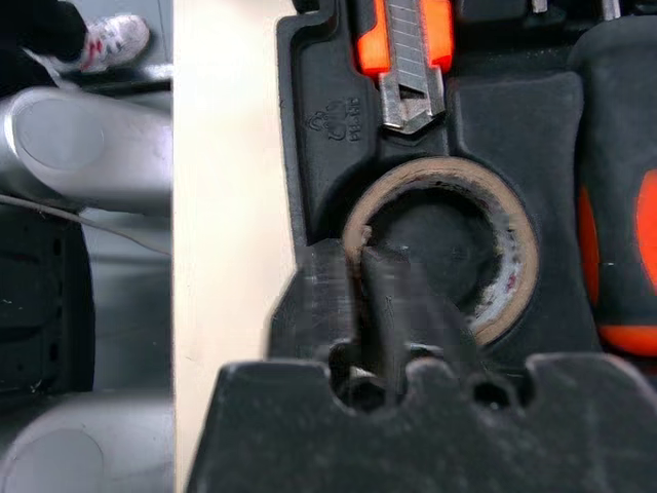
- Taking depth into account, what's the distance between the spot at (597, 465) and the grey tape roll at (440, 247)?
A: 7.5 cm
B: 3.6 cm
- A
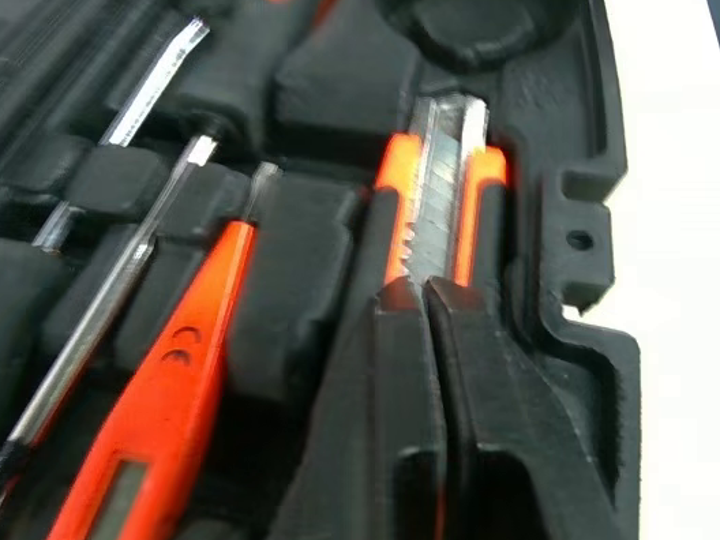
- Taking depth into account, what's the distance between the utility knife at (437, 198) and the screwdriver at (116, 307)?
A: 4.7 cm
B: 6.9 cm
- B
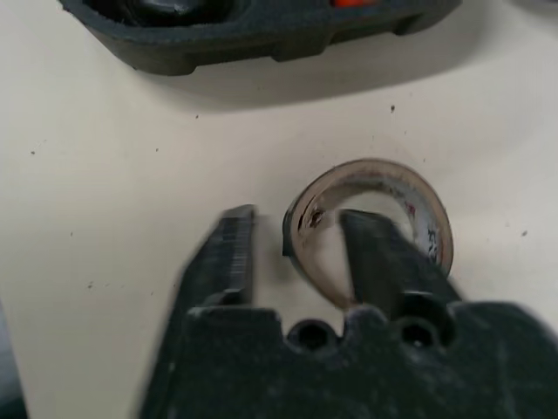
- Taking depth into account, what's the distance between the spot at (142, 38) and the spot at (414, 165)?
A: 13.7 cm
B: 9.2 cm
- B
